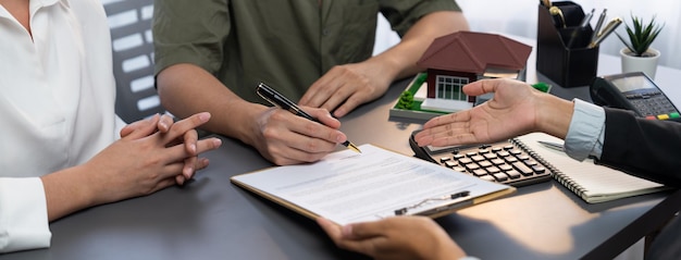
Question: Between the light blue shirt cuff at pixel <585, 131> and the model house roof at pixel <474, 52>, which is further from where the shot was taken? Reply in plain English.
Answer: That's the model house roof.

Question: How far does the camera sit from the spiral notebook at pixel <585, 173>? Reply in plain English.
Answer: About 1.44 m from the camera.

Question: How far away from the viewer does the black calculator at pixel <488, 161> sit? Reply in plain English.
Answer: The depth is 1.45 m.

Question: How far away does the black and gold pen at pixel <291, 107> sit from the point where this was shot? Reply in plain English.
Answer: It's 1.51 m away.

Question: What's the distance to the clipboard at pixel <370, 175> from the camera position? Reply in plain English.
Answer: That's 1.41 m.

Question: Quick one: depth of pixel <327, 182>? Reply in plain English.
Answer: 1.40 m from the camera.

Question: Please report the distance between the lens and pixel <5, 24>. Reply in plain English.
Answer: Somewhere near 1.50 m.

